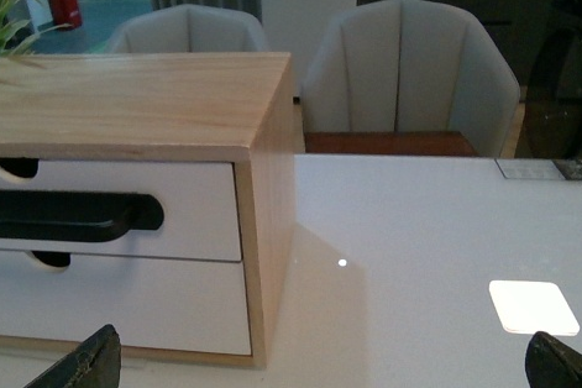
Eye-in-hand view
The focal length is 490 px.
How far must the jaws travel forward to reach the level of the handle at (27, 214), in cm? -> The handle at (27, 214) is 22.9 centimetres ahead.
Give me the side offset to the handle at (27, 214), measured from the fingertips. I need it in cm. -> Close to 18.7 centimetres left.
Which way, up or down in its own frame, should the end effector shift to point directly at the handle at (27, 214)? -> It's down in the gripper's frame.
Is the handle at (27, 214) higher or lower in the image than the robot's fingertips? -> In the image, the handle at (27, 214) appears higher than the robot's fingertips.
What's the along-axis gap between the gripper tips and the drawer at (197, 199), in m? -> About 0.235 metres.
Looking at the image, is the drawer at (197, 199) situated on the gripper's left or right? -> From what I can see, left.
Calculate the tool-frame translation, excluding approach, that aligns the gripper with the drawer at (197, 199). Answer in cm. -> Move the gripper 6.8 centimetres left and 8.1 centimetres down.
